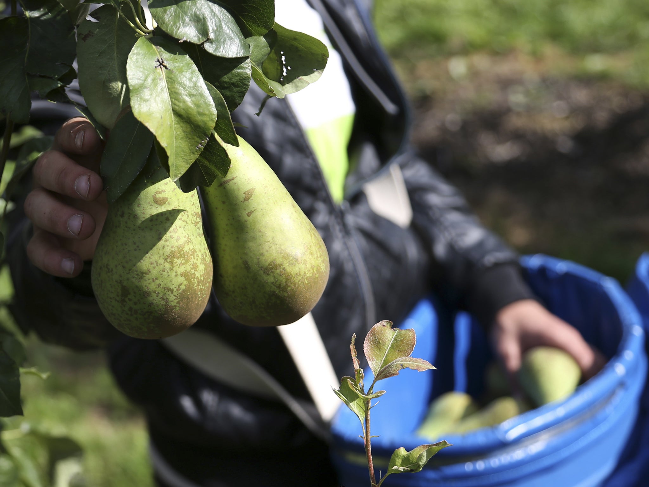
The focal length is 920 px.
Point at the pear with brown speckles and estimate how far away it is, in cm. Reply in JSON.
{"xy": [261, 244], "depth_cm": 53.4}
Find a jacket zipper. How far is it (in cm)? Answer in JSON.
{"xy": [344, 232], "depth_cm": 88.0}
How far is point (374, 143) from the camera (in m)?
1.027
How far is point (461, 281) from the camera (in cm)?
114.8
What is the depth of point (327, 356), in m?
0.882
